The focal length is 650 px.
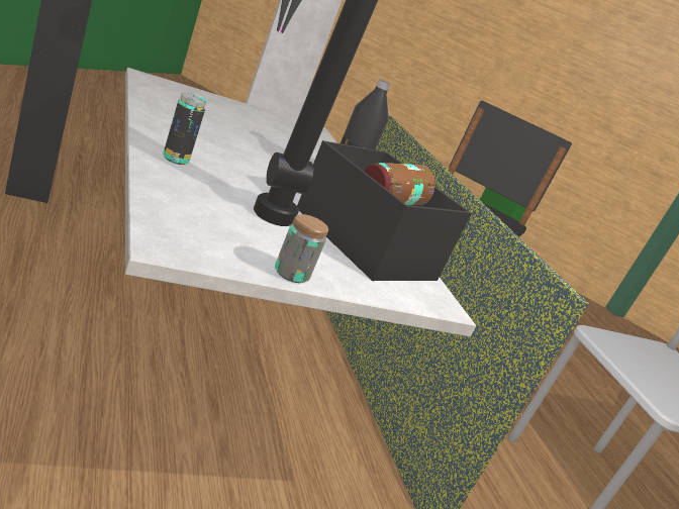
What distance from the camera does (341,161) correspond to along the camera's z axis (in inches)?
54.67

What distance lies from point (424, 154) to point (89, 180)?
144.6 cm

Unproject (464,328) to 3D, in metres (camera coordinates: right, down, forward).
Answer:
(0.249, 0.148, 1.308)

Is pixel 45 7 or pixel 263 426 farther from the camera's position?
pixel 45 7

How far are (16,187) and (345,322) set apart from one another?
4.161 feet

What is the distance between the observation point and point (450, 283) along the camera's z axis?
5.842ft

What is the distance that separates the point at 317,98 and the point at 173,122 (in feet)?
1.19

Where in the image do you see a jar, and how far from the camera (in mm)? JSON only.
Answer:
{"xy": [184, 128], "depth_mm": 1423}

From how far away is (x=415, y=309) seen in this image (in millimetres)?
1270

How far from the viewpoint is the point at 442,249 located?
138.7cm

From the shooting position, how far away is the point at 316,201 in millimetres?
1447

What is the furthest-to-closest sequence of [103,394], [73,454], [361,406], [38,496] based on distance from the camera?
[361,406] > [103,394] > [73,454] > [38,496]

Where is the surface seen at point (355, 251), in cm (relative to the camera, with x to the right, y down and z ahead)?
(3.2, -0.5, 134.9)

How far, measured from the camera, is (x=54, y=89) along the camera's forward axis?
2.20 m

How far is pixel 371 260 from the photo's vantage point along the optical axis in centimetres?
131.2

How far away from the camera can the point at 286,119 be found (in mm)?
2182

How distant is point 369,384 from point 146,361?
0.69 metres

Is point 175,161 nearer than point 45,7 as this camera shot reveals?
Yes
